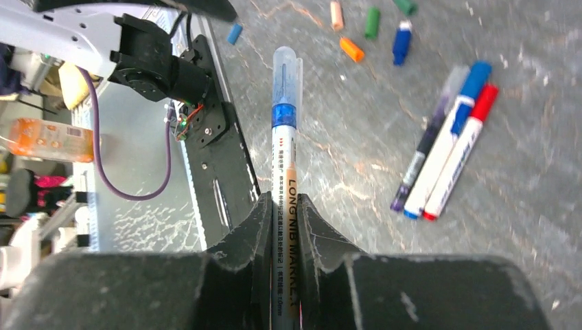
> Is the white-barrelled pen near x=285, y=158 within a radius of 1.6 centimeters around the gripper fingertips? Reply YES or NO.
NO
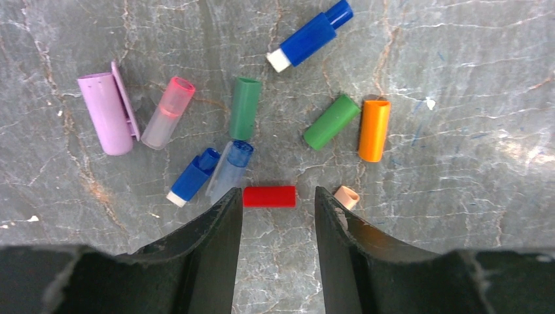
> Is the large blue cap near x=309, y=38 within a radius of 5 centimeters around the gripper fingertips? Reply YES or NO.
NO
